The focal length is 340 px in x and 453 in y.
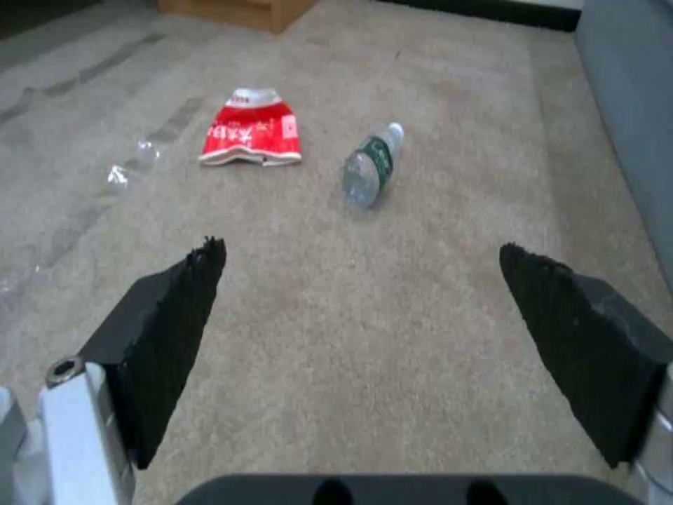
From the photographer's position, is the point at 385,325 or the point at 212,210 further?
the point at 212,210

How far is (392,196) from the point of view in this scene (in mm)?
525

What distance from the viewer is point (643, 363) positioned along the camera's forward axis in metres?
0.072

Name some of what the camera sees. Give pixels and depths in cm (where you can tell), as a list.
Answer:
- small clear bottle [372,163]
- red-and-white packet [251,131]: 56.5 cm

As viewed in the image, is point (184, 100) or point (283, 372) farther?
point (184, 100)

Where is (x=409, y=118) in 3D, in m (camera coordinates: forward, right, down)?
(0.675, 0.143, -0.200)

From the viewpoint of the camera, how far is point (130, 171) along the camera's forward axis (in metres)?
0.541

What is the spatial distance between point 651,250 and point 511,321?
25.5cm

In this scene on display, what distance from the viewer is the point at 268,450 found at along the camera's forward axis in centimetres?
30.0

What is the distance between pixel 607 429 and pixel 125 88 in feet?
2.873

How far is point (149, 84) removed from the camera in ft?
2.411

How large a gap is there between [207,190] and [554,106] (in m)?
0.724

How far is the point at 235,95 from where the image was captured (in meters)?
0.559

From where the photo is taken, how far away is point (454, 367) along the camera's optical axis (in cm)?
35.4

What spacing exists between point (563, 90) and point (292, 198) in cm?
69.2

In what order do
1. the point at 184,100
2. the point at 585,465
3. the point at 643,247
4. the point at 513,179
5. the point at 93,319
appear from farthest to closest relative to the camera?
the point at 184,100 > the point at 513,179 > the point at 643,247 > the point at 93,319 > the point at 585,465

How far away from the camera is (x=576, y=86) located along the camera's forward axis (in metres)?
0.802

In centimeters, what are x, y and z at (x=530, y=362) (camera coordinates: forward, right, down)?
(36.0, 20.4, 8.7)
